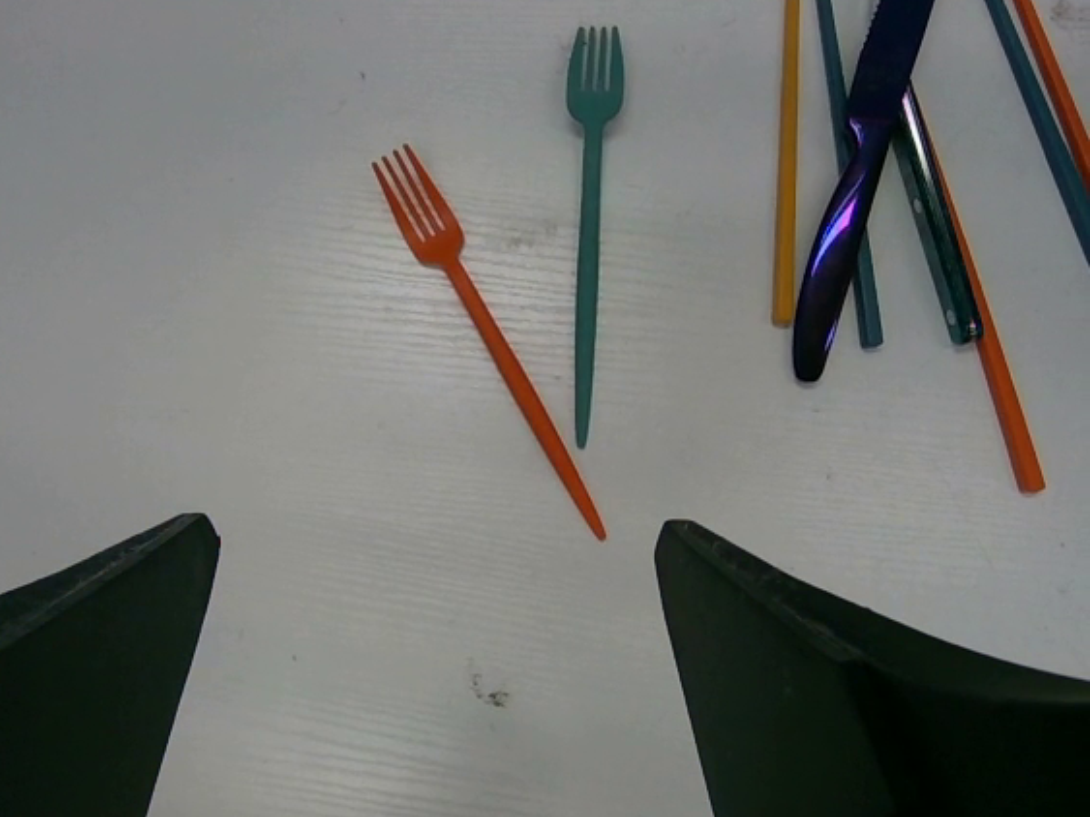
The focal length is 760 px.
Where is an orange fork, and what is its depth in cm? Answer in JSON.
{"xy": [428, 227], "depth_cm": 31.3}
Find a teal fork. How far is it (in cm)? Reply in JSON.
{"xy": [597, 62], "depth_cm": 30.9}
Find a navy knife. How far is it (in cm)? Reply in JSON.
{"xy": [899, 28], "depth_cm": 28.6}
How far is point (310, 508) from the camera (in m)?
0.311
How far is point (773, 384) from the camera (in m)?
0.297
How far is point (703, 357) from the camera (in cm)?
30.1
